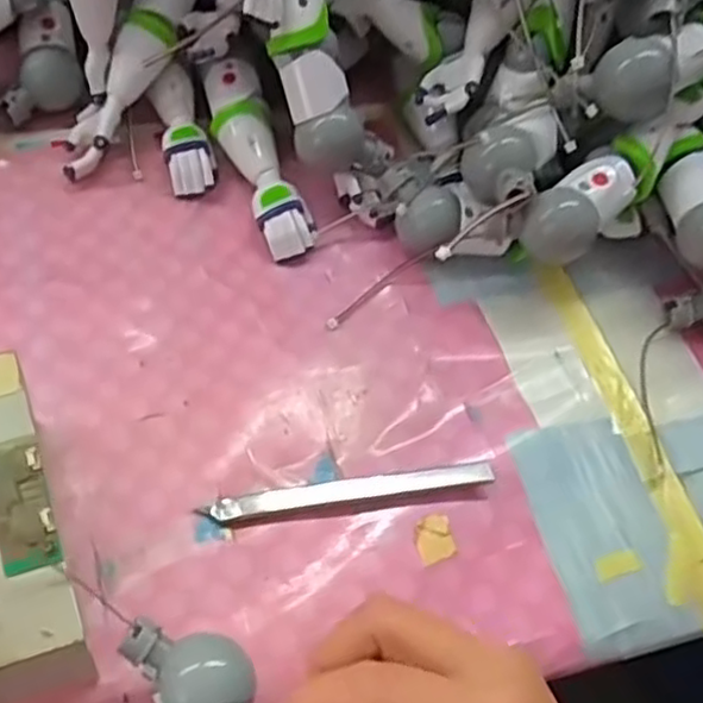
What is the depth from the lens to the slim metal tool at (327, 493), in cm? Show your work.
Edge pixels: (204, 514), (492, 467)
Actual span across the line of sight ~ 13.1 cm
Span in the image = sqrt((492 - 204)**2 + (514 - 467)**2) = 292 px
Focal length ~ 790 px
Distance from the camera = focal length * actual span / span in the image = 790 * 13.1 / 292 = 35.4 cm
